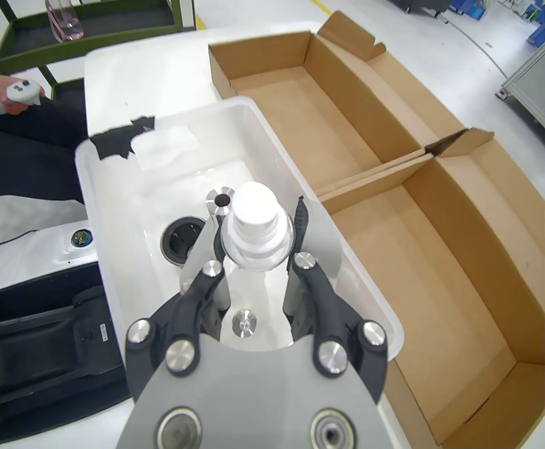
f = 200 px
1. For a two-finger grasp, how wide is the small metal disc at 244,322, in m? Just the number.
0.028
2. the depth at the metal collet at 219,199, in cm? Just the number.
23.7
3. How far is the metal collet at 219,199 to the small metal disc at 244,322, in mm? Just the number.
146
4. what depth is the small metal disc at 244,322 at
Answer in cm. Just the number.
23.6
